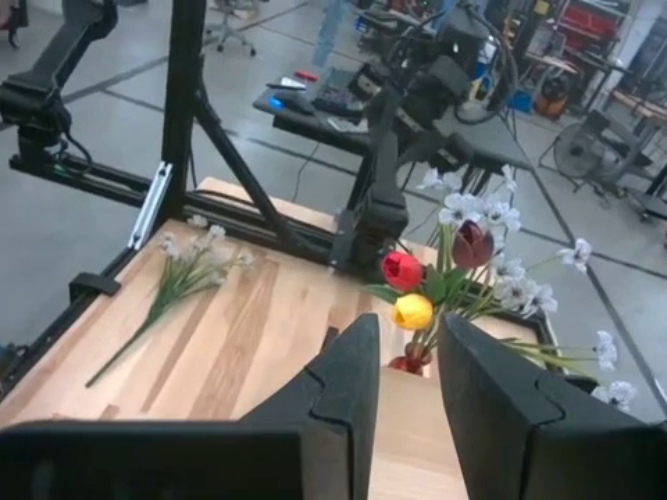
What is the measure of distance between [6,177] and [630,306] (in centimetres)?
353.0

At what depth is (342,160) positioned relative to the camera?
327.8cm

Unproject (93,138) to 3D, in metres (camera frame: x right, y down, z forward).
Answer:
(-1.339, -0.628, 2.617)

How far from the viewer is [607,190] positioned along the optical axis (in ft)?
14.131

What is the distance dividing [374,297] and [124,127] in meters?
2.552

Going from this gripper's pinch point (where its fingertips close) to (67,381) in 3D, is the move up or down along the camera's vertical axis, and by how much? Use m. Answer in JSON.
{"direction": "down", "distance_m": 0.132}

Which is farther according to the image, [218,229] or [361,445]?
[218,229]

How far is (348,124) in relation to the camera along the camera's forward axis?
1270 mm

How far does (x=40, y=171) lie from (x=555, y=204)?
383.9 cm

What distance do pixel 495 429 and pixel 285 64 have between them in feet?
16.947

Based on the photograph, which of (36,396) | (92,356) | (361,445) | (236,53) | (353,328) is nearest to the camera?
(361,445)

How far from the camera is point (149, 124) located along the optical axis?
2.938 meters

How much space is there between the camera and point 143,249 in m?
0.747

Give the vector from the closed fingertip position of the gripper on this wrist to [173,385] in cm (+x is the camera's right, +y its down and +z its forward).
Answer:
(-21.4, 14.8, 45.8)

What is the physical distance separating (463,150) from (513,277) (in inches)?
10.09

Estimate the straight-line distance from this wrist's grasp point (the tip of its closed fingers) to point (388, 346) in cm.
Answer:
62.8

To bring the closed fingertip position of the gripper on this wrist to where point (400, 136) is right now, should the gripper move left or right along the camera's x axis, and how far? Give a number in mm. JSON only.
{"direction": "right", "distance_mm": 74}

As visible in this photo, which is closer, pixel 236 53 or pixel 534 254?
pixel 534 254

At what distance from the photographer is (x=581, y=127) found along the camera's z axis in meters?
4.642

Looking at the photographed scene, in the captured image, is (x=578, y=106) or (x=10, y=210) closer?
(x=10, y=210)

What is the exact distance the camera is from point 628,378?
2178mm

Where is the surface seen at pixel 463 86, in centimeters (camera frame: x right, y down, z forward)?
(16.4, -20.5, 55.6)

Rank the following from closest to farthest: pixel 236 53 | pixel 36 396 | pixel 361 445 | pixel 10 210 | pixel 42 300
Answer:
pixel 361 445, pixel 36 396, pixel 42 300, pixel 10 210, pixel 236 53

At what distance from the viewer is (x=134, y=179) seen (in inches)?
33.94

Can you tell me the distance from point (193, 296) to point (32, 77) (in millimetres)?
453

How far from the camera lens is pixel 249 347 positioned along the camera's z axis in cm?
64.3

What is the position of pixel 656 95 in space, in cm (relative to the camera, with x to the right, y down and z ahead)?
(318.2, -152.8, 419.0)
